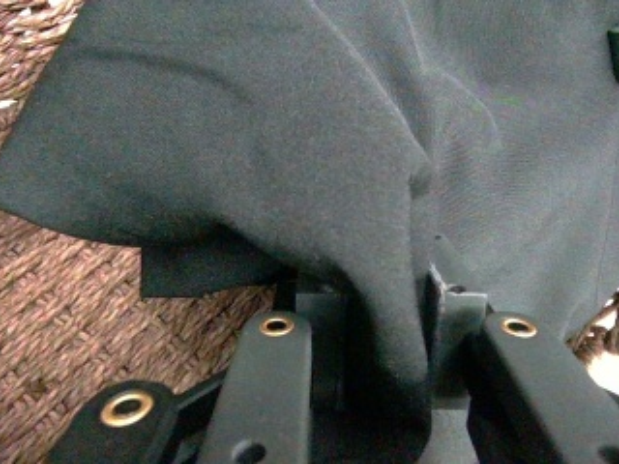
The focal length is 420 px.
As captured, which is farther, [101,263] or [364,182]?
[101,263]

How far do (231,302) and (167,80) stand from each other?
13.9cm

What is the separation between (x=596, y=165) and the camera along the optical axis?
138mm

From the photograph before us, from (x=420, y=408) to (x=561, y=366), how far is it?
0.027 meters

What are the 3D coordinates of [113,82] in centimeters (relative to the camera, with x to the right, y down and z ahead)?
(-3.8, -2.9, 8.4)

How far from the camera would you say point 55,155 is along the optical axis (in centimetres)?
8.1

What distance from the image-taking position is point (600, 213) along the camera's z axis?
0.463 ft

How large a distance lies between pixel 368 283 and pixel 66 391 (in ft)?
0.551

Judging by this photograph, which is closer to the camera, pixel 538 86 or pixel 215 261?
pixel 215 261

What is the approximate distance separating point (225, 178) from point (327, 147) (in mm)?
21

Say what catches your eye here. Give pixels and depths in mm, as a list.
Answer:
- cloth [312, 126]: 78 mm

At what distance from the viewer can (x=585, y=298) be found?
0.144 meters

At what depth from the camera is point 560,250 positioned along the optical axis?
13.5cm

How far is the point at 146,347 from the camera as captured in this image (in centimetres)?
19.5

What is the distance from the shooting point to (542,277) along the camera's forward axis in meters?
0.135

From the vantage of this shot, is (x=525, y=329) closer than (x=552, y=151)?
Yes

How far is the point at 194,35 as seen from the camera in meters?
0.084

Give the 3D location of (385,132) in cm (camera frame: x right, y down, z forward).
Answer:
(1.4, -1.9, 7.7)
